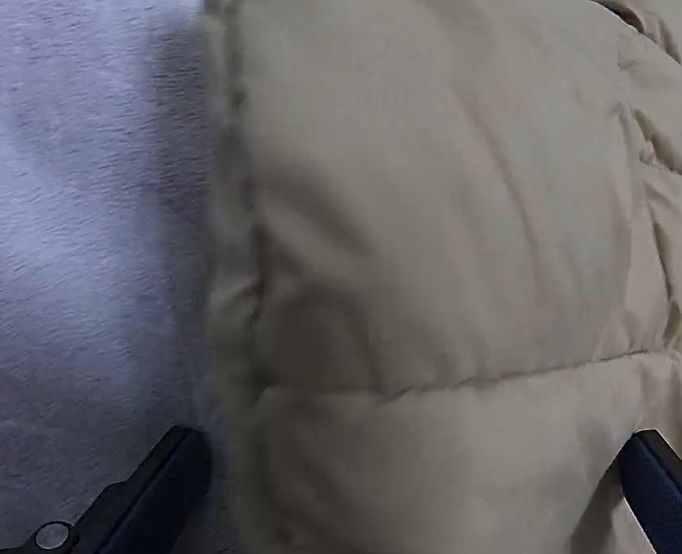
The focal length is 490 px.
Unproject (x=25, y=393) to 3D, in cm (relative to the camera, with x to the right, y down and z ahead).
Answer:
(-6.7, 2.3, 8.7)

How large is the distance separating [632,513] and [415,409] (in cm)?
8.0

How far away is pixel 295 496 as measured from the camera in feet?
0.24

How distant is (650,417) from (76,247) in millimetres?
140

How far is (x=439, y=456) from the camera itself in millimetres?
66

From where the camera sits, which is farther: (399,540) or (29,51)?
(29,51)

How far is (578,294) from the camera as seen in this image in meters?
0.08

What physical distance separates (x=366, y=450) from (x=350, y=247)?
0.03 metres

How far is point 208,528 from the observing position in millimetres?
107

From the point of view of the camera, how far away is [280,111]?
64mm

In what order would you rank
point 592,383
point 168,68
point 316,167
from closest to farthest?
point 316,167 < point 592,383 < point 168,68

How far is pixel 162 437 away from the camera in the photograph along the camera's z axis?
0.10 metres

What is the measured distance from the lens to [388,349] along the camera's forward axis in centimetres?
6.6

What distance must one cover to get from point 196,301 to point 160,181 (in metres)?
0.03

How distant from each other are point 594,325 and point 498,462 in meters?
0.04

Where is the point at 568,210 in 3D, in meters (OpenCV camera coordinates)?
(0.040, -0.012, 0.081)

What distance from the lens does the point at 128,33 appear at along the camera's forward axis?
0.328ft

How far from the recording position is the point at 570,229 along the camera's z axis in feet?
0.27

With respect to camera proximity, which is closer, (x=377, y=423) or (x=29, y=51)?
(x=377, y=423)

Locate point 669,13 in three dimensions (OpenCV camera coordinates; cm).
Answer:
(13.7, -11.7, 15.7)

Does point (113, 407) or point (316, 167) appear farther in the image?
point (113, 407)

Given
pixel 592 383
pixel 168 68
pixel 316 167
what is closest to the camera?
pixel 316 167
